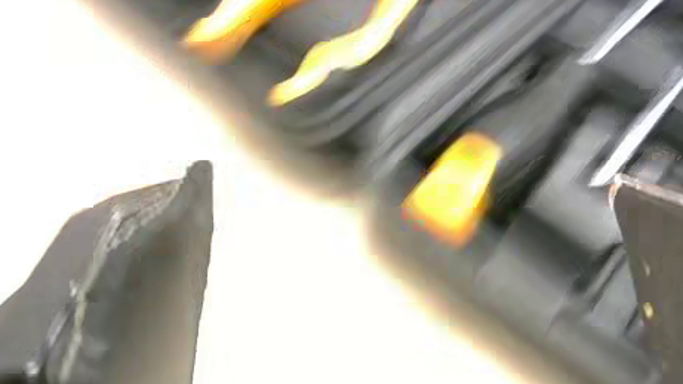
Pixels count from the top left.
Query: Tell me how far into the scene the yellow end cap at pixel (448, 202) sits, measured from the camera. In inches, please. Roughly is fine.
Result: 6 in.
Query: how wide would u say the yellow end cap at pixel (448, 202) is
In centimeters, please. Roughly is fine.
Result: 2 cm.
